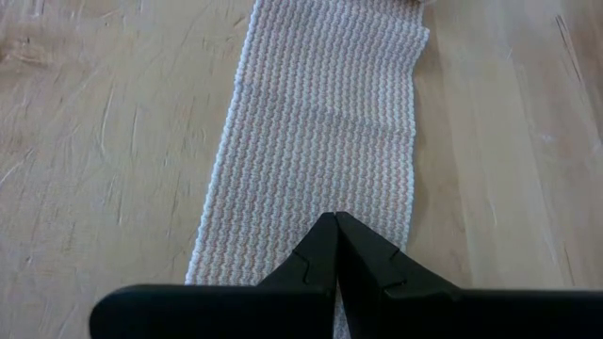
Input: Calculate the distance from the surface at x=30, y=188 to the surface at x=10, y=190. Use centimeters.
Output: 0.5 centimeters
Input: Calculate the distance from the surface at x=399, y=85 to the surface at x=512, y=30. Use centimeters.
Output: 8.6 centimeters
Input: Calculate the distance from the surface at x=383, y=221 to the surface at x=193, y=72. Use centimeters.
Output: 9.3 centimeters
Input: How far back from the lens is the surface at x=30, y=188? Use centimeters.
Output: 9.4 centimeters
Input: How far away from the viewer does the surface at x=383, y=221 sit? Use centimeters.
Output: 11.6 centimeters
